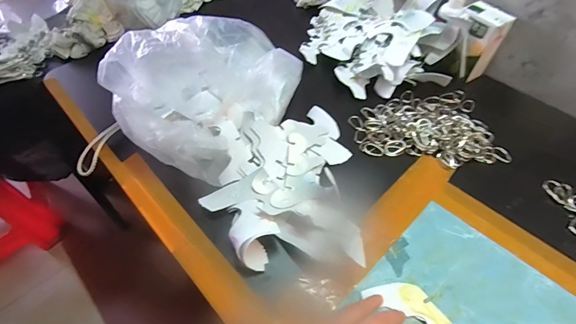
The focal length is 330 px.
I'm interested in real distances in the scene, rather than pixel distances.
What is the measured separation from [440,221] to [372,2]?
1.543ft

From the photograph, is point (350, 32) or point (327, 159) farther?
point (350, 32)

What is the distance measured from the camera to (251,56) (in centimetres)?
57.9

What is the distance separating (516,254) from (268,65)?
411mm

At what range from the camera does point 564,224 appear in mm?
450

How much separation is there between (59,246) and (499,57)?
146.3 cm

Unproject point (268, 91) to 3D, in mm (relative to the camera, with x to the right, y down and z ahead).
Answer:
(-31, -106, 506)

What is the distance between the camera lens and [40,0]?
35.43 inches

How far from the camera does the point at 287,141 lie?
19.49 inches

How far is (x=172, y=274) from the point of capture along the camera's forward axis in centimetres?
99.8

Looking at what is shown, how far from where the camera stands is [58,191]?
1.172m

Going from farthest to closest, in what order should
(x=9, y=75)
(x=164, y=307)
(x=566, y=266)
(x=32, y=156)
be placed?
1. (x=32, y=156)
2. (x=164, y=307)
3. (x=9, y=75)
4. (x=566, y=266)

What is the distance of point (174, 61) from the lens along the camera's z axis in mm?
484

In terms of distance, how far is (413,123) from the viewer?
53.1 cm

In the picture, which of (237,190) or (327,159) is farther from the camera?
(327,159)

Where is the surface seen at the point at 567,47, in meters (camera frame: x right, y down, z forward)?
(0.415, -0.169, 0.543)

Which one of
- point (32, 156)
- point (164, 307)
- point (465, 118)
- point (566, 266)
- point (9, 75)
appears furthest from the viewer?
point (32, 156)

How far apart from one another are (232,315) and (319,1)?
66.2 centimetres

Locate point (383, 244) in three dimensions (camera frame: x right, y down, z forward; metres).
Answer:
(0.117, 0.102, 0.416)

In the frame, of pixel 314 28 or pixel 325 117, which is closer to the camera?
pixel 325 117

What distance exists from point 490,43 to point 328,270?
0.452m

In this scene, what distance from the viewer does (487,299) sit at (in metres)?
0.383

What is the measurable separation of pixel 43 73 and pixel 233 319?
0.636 meters
